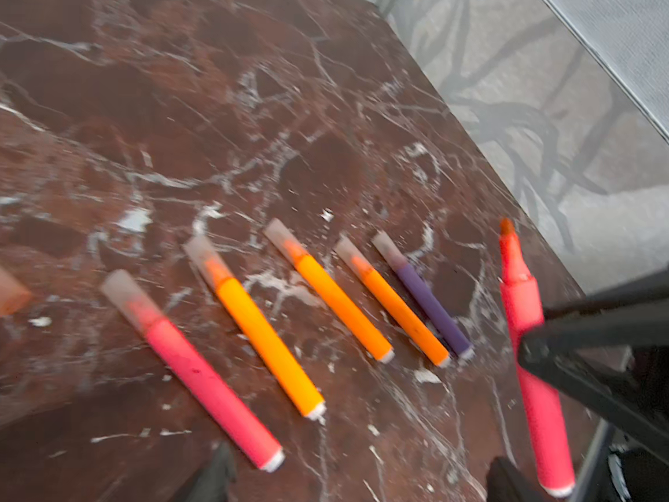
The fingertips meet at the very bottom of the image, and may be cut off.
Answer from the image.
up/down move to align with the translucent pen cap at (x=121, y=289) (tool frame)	1.0 in down
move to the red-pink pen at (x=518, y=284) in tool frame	2.8 in to the right; 0.1 in up; 3.3 in forward
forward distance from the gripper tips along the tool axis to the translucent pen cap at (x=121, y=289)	5.1 in
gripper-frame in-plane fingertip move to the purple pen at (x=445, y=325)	3.3 in to the right; 4.8 in down
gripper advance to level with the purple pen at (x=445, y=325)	9.0 in
